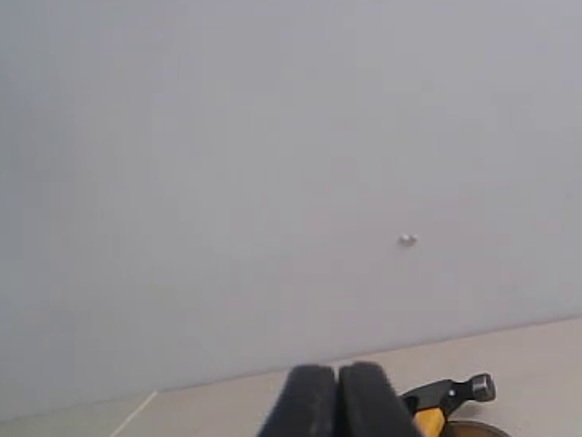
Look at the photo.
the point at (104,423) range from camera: 1159 mm
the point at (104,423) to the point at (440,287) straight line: 581 mm
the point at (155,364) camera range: 1124 mm
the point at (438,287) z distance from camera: 831 mm
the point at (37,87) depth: 938 mm
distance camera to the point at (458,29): 681 mm
